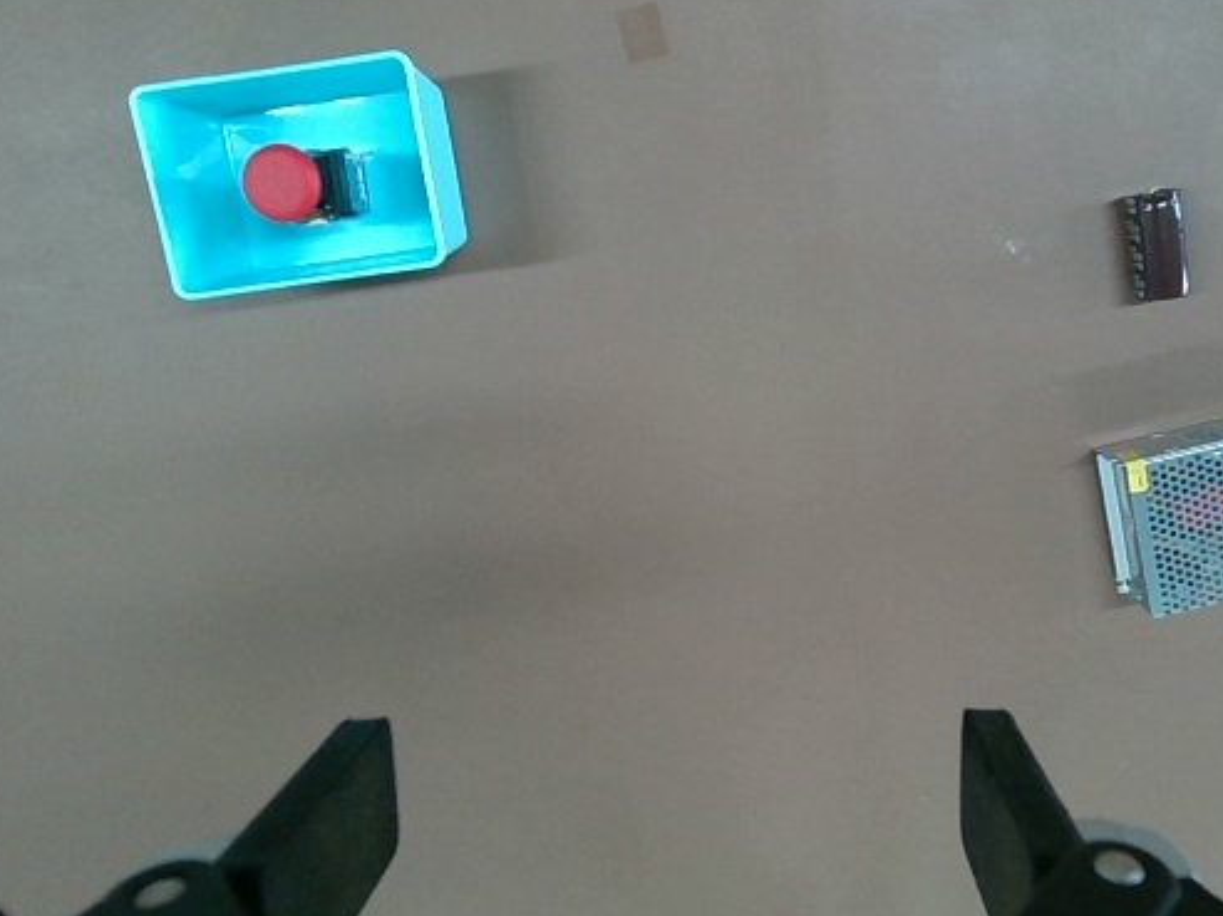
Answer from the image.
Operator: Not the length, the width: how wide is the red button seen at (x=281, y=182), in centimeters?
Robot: 3.7
